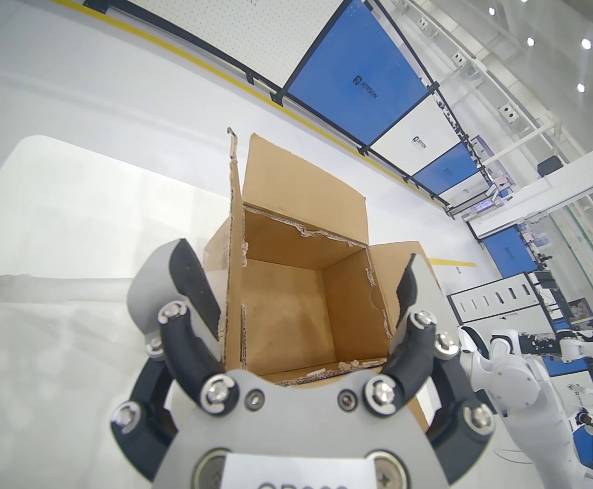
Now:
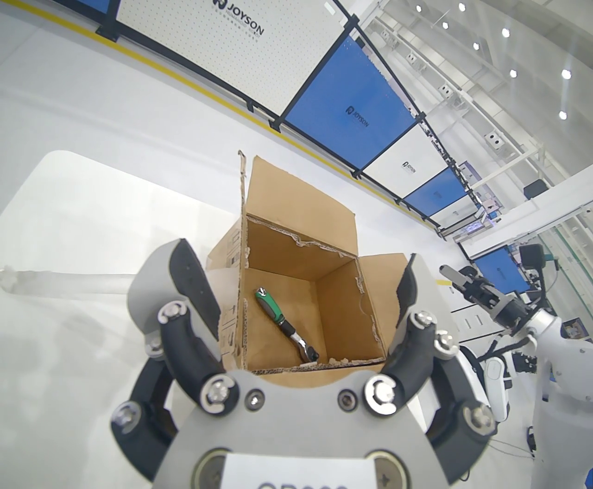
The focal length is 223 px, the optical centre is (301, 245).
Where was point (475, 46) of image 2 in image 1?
[491, 11]
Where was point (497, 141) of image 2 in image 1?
[512, 114]
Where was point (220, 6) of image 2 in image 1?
out of view
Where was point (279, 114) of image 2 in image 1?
[281, 85]
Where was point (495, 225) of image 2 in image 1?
[506, 204]
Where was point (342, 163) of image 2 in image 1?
[348, 139]
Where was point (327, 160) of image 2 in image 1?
[333, 136]
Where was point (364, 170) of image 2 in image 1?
[371, 146]
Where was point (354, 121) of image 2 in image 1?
[361, 92]
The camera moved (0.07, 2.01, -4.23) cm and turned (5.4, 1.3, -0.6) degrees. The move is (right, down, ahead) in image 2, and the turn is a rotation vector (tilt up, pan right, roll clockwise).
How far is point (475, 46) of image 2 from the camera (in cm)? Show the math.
Match in image 1: (491, 11)
Lens distortion: too large to triangulate
Estimated depth ≈ 496.1 cm
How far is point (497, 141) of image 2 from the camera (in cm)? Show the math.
Match in image 1: (512, 114)
Lens distortion: too large to triangulate
Estimated depth ≈ 533.8 cm
